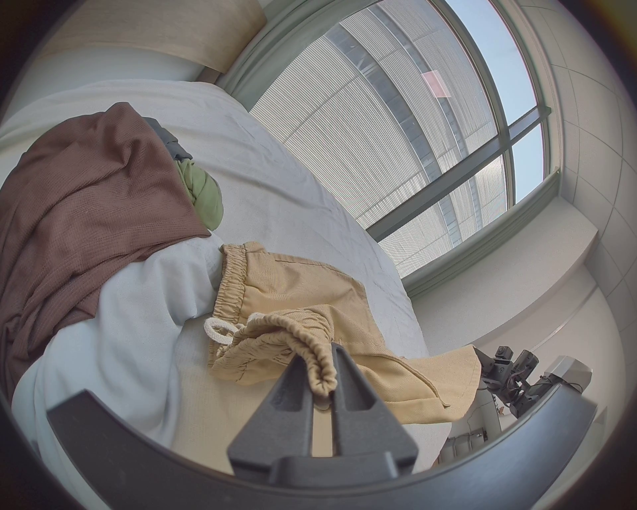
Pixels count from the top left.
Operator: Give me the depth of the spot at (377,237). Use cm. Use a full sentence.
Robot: Along the camera's viewing axis, the spot at (377,237) is 145.1 centimeters out.
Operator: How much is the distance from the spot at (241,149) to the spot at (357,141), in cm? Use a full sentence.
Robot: In the real scene, the spot at (241,149) and the spot at (357,141) are separated by 88.6 centimeters, point to point.
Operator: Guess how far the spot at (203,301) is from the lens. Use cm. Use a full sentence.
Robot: From where the picture was taken, the spot at (203,301) is about 16.5 centimeters away.
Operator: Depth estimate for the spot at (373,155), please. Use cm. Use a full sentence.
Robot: The distance from the camera to the spot at (373,155) is 109.1 centimeters.
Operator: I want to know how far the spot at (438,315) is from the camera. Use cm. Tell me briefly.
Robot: The depth of the spot at (438,315) is 164.7 centimeters.
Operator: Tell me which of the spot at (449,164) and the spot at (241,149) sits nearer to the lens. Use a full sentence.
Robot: Checking the spot at (449,164) against the spot at (241,149), the one with less depth is the spot at (241,149).
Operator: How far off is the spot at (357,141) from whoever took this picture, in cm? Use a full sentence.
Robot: The spot at (357,141) has a depth from the camera of 102.1 centimeters.
